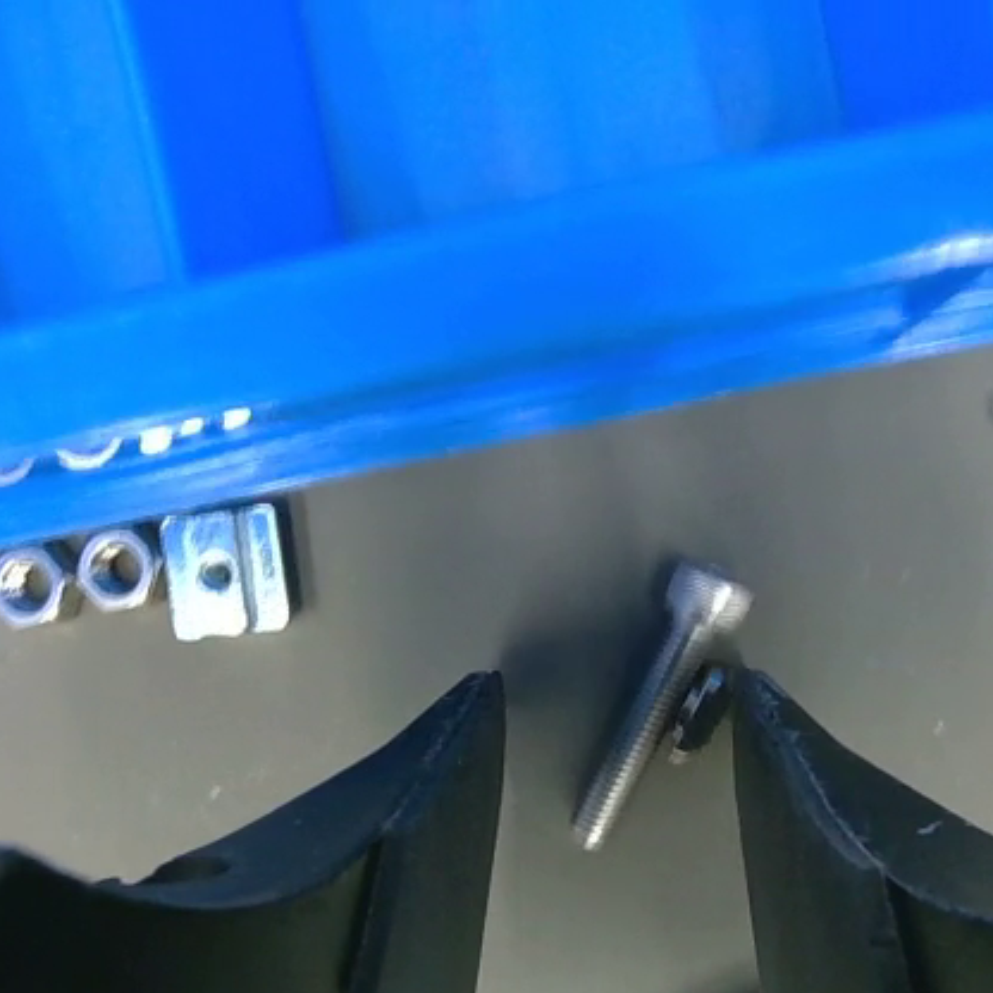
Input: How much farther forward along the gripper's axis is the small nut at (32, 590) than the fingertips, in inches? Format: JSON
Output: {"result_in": 0.7}
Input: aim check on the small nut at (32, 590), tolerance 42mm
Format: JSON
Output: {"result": false}
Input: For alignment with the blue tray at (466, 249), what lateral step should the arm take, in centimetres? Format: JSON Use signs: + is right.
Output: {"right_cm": -1.1}
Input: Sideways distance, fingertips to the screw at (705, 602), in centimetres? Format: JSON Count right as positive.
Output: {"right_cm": 1.4}
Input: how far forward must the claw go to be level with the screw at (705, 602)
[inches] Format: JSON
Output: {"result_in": 0.4}
